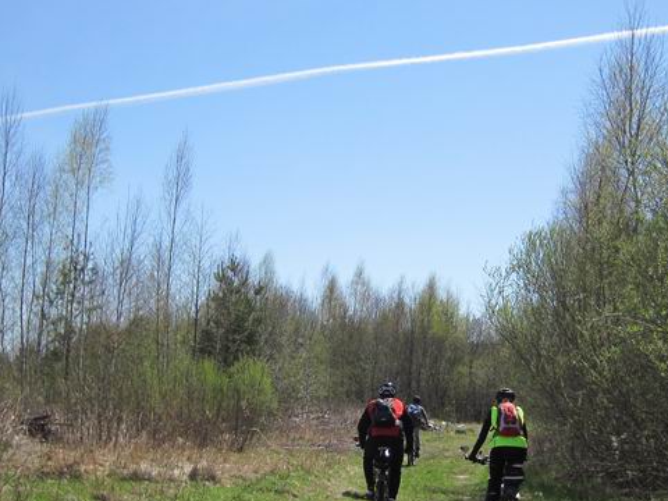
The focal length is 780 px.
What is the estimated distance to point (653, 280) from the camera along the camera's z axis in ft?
31.0

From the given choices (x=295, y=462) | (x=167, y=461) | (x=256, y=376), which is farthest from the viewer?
(x=256, y=376)

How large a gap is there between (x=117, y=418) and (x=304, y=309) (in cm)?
3934

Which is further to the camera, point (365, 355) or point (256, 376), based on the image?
point (365, 355)

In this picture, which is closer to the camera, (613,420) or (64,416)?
(613,420)

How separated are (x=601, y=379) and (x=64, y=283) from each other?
1910 cm

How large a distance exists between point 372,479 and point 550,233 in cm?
858

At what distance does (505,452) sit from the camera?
10.1 m

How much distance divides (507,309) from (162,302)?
13.4 meters

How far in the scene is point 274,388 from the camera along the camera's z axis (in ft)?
87.9

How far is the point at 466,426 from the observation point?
4654 cm

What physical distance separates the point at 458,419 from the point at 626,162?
4734 cm

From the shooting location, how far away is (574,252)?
56.7 feet

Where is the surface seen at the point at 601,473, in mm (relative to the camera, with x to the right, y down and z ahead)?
(5133, 4281, 14303)

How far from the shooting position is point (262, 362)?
24.4 m

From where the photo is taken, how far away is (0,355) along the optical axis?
23610mm

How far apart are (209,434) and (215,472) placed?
5.21 m

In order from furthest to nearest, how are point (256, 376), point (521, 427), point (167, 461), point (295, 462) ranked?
point (256, 376) → point (295, 462) → point (167, 461) → point (521, 427)

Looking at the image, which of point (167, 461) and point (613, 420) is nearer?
point (613, 420)

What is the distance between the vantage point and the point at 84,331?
24.6 m

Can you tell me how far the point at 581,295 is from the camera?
1590 centimetres

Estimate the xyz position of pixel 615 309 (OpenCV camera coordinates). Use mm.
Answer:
(4569, 956, 12246)

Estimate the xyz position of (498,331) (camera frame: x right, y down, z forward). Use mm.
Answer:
(4200, 2074, 19431)
